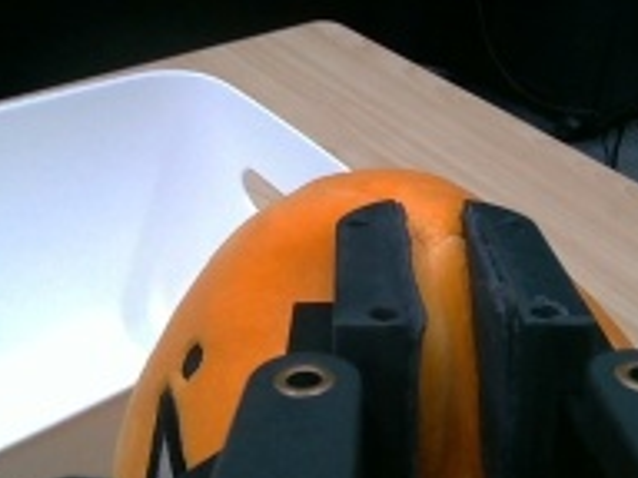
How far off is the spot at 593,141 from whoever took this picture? 192.7 centimeters
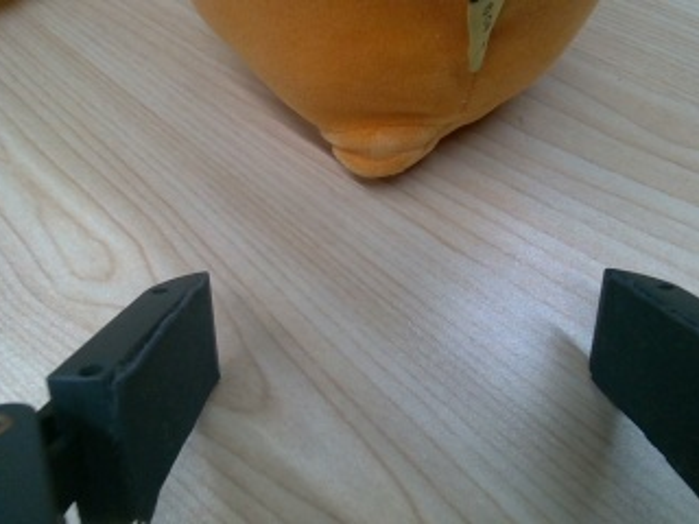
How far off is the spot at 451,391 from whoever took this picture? 9.8 centimeters
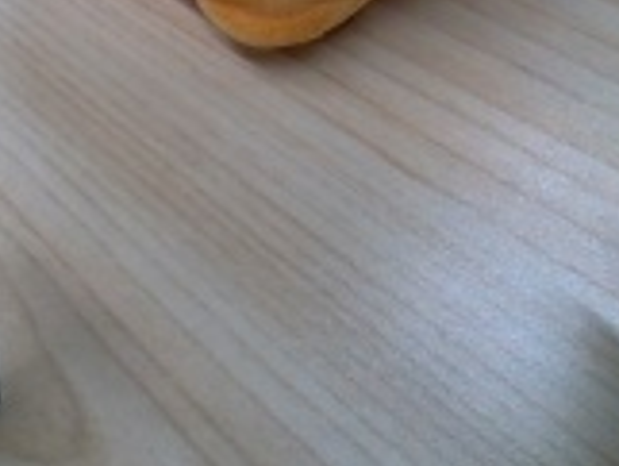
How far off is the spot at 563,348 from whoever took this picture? 10.6 centimeters
